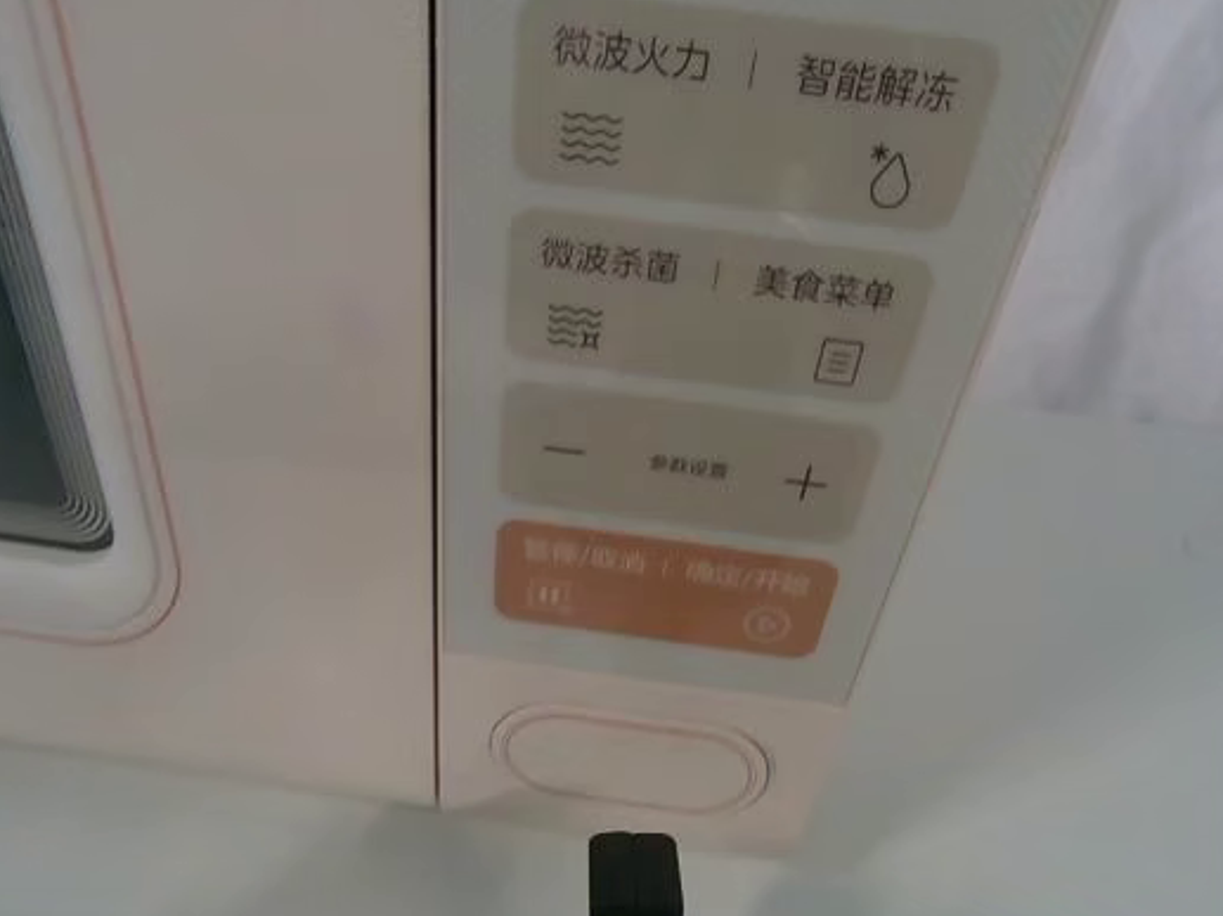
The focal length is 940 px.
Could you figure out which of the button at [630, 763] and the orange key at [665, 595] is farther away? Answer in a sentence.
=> Depth comparison of the button at [630, 763] and the orange key at [665, 595]: the farther is the button.
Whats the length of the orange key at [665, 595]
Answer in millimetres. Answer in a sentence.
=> The actual length of the orange key at [665, 595] is close to 59 mm.
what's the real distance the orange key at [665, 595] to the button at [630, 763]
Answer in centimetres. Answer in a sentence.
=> Between the orange key at [665, 595] and the button at [630, 763], the distance is 4.7 cm.
